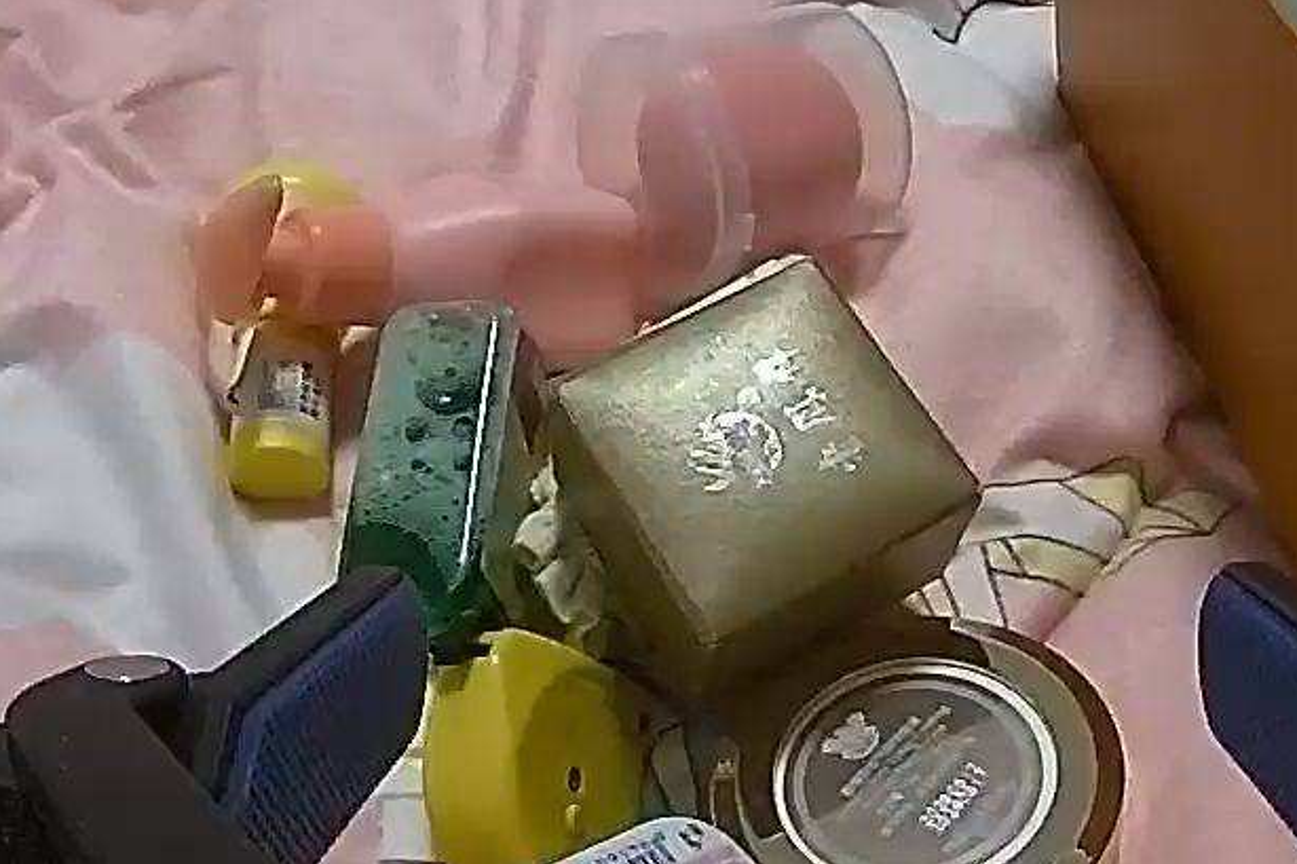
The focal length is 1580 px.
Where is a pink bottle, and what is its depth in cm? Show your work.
Position in the image: (457, 241)
Edge pixels: (274, 224), (638, 289)
Apparent size = sqrt((638 - 274)^2 + (289 - 224)^2) = 370 px
Actual size: about 8.4 cm
Distance from the camera = focal length * actual size / apparent size = 1580 * 8.4 / 370 = 35.9 cm
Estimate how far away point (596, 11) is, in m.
0.429
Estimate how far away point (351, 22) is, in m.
0.426
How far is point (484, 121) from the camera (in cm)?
40.6
